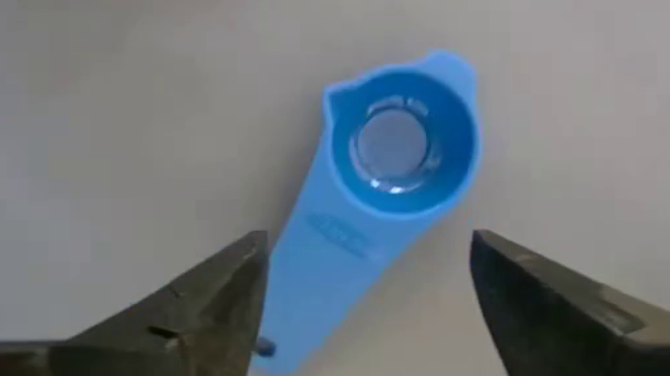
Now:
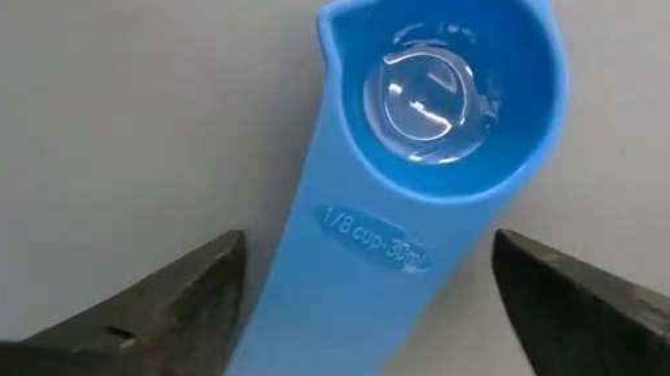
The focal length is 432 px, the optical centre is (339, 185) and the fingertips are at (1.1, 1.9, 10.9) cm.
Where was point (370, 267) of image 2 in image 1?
[348, 253]
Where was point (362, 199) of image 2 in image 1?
[340, 212]
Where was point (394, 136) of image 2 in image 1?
[367, 170]
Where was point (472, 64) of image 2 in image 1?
[425, 126]
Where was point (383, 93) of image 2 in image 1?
[362, 142]
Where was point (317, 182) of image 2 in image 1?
[311, 197]
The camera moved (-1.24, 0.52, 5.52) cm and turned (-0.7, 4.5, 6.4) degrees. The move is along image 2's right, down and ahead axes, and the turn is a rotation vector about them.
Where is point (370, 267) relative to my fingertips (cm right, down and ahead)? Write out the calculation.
Same point in image 1: (348, 253)
Lens distortion: small
With the camera's turn undone = (348, 253) rotated by (0.7, -4.5, -6.4) degrees = (321, 248)
Parallax in x = 321 − 370 = -49 px
Pixels from centre = 321 − 339 = -18 px
Depth = (focal length × move right − pixels from centre × move ahead) / parallax = (432 × (-1.24) − (-18) × 5.52) / (-49) = (-535.68 − (-99.36)) / (-49) = -436.32 / (-49) = 8.9 cm
Right of the camera = (x − centre x) × depth / focal length = (370 − 339) × 8.9 / 432 = 0.6 cm
Down from the camera = (y − centre y) × depth / focal length = (267 − 185) × 8.9 / 432 = 1.7 cm
Offset = (right, down, depth) − fingertips = (0.6, 1.7, 8.9) − (1.1, 1.9, 10.9) = (-0.5, -0.2, -2.0) cm
Would closing now pinch that exact spot? yes
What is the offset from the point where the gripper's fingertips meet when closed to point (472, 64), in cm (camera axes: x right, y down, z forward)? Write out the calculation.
Same point in image 1: (425, 126)
Lens distortion: small
With the camera's turn undone = (425, 126) rotated by (0.7, -4.5, -6.4) degrees = (383, 114)
Parallax in x = 383 − 472 = -89 px
Pixels from centre = 383 − 339 = 44 px
Depth = (focal length × move right − pixels from centre × move ahead) / parallax = (432 × (-1.24) − 44 × 5.52) / (-89) = (-535.68 − 242.88) / (-89) = -778.56 / (-89) = 8.7 cm
Right of the camera = (x − centre x) × depth / focal length = (472 − 339) × 8.7 / 432 = 2.7 cm
Down from the camera = (y − centre y) × depth / focal length = (64 − 185) × 8.7 / 432 = -2.4 cm
Offset = (right, down, depth) − fingertips = (2.7, -2.4, 8.7) − (1.1, 1.9, 10.9) = (1.6, -4.3, -2.2) cm
Would closing now pinch that exact spot? no
